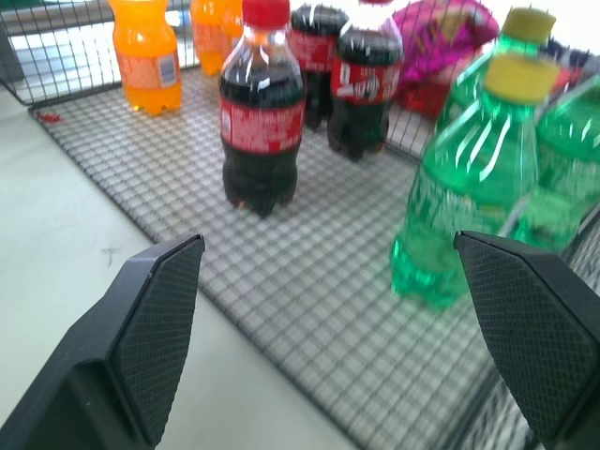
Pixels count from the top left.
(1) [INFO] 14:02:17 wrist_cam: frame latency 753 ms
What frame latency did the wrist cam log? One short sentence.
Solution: The logged frame latency was 753 ms.
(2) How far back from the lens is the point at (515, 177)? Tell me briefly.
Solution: Somewhere near 183 mm.
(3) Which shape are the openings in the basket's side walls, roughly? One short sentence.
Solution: The openings look roughly like small squares or diamonds.
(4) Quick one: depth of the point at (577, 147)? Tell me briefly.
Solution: Roughly 231 mm from the viewpoint.
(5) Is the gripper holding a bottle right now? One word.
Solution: No
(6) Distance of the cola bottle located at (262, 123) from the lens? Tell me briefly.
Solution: 264 mm or so.
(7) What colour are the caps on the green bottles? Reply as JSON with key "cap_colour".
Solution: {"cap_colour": "yellow"}
